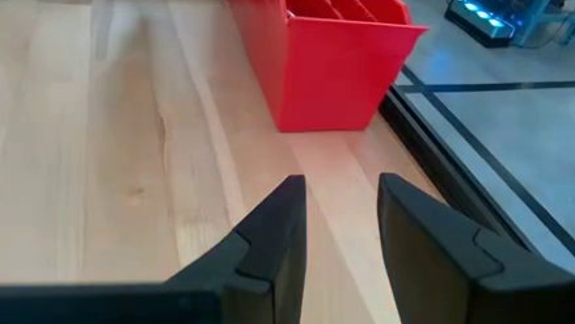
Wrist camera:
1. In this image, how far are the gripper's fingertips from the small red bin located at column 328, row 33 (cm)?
18.8 cm.
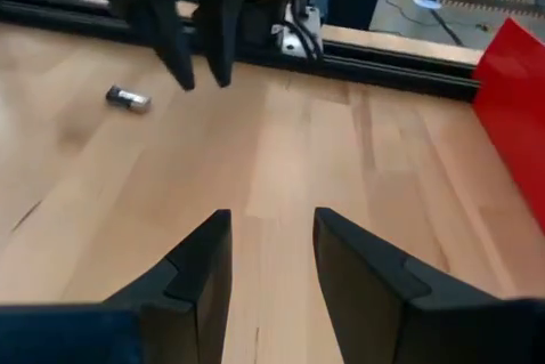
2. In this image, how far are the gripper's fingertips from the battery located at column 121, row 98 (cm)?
28.7 cm.
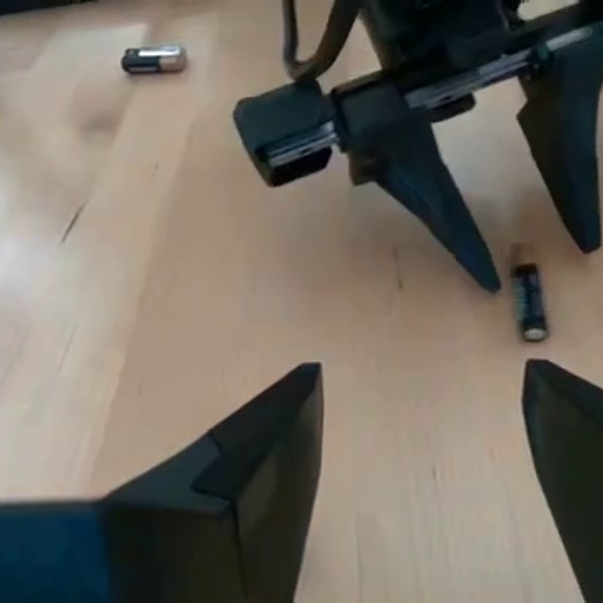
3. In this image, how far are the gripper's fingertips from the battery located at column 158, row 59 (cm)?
34.4 cm.
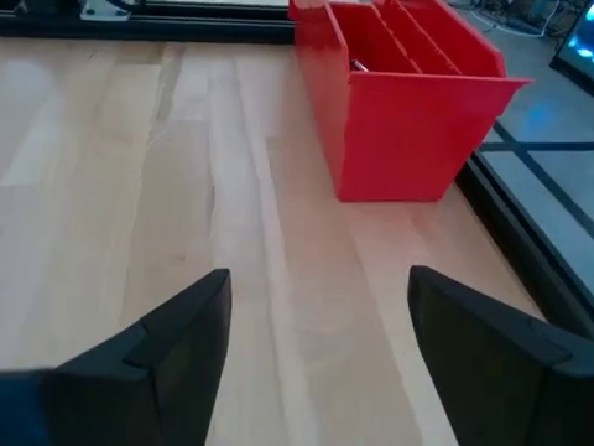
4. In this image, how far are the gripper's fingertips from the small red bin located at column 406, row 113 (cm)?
16.0 cm.
